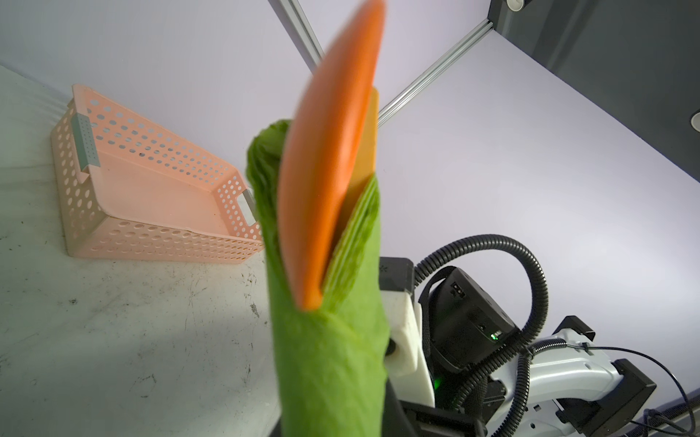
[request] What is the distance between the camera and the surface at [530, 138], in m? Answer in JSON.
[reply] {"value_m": 0.731}
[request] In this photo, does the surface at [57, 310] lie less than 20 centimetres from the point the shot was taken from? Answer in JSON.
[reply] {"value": false}
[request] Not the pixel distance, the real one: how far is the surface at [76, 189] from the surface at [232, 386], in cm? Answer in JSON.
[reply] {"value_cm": 29.7}
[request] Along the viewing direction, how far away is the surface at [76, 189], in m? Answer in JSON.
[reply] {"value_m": 0.277}
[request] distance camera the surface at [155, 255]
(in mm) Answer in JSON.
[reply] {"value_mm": 343}
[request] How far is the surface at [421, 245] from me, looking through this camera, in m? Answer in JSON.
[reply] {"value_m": 0.798}
